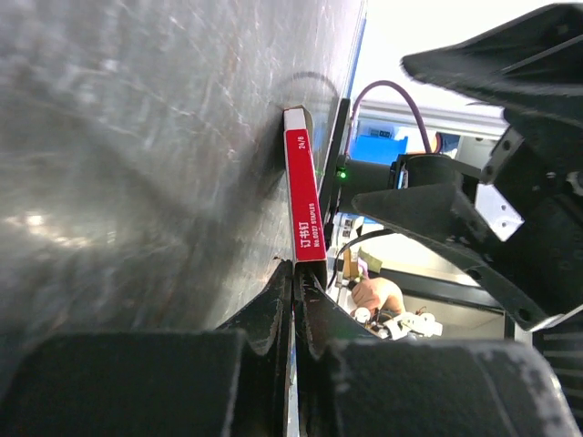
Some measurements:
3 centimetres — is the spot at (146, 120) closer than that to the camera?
No
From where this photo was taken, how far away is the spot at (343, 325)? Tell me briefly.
Depth: 7.9 centimetres.
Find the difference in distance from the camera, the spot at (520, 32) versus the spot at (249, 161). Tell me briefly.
by 2.3 centimetres
